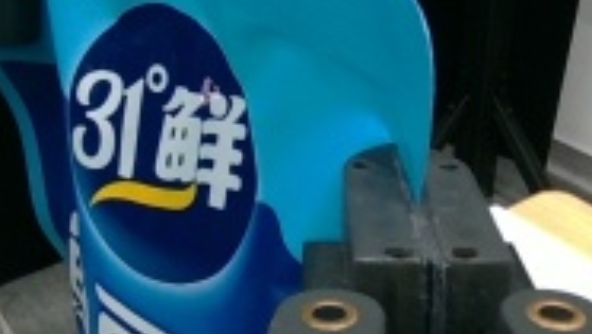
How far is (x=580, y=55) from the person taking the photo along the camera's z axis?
1.675 meters

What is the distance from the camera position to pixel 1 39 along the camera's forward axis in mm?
191

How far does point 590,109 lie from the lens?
5.571ft

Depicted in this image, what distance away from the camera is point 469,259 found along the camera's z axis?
0.078 meters

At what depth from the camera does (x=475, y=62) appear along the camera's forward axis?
5.047 feet
